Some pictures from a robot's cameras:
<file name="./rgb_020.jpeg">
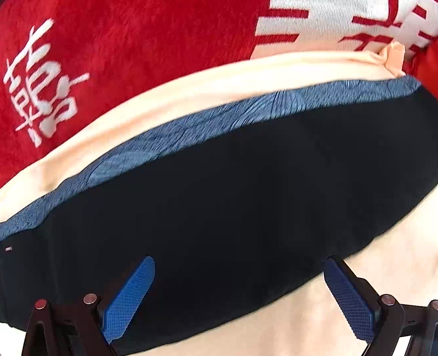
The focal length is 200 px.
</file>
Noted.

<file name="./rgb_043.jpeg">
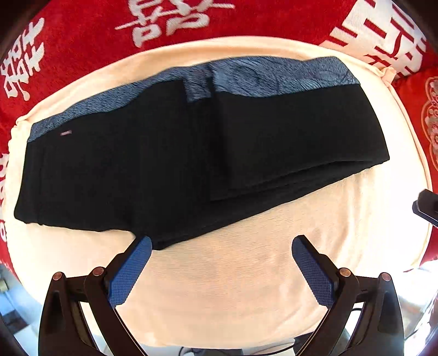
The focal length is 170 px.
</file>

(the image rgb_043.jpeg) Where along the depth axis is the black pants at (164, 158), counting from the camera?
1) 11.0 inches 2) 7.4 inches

2

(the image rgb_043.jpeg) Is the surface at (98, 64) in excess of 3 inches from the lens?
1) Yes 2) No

1

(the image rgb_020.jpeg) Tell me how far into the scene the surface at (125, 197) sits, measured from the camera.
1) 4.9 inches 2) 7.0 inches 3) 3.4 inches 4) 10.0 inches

2

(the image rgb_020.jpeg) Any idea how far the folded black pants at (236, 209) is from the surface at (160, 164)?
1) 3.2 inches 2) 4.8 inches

1

